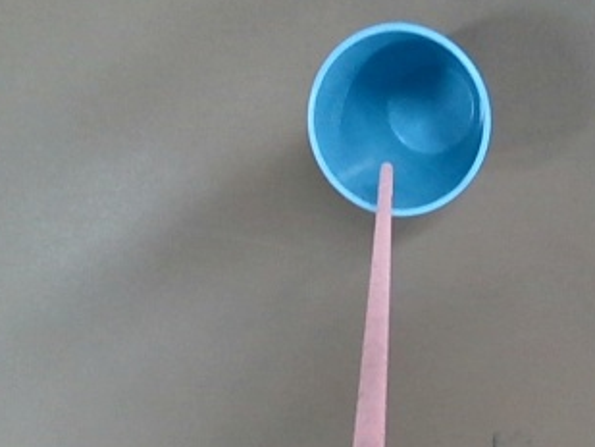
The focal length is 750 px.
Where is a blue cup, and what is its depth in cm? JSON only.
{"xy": [399, 99], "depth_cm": 38.5}
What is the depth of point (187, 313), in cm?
47.0
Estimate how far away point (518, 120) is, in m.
0.402
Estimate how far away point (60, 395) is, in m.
0.505
